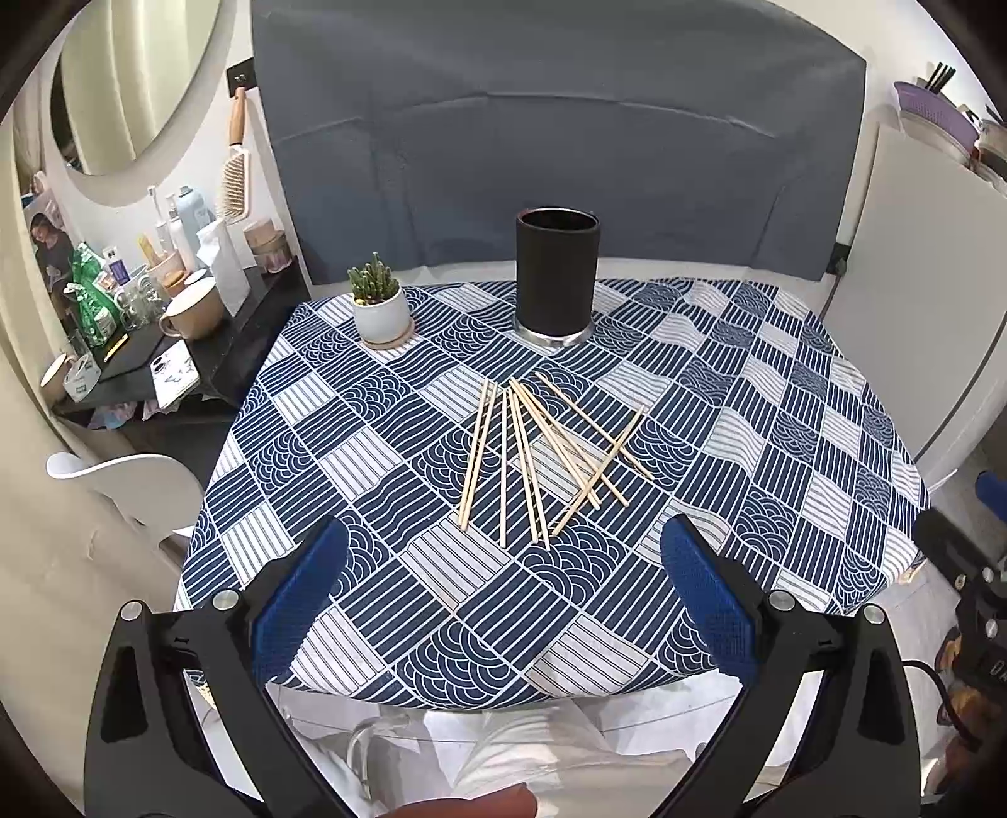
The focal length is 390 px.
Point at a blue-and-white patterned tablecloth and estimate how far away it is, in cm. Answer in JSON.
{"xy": [755, 409], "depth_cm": 42.2}
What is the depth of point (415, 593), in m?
0.300
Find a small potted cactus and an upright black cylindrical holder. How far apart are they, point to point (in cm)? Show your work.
Small potted cactus: at (379, 309), depth ≈ 47.2 cm
Upright black cylindrical holder: at (557, 277), depth ≈ 44.8 cm
Gap in the image plane ≈ 22.7 cm
Depth gap = 47.2 - 44.8 = 2.4 cm
Total distance = √(gap in the image plane² + depth gap²) = √(22.7² + 2.4²) = 22.8 cm
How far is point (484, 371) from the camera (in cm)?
48.2
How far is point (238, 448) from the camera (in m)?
0.406
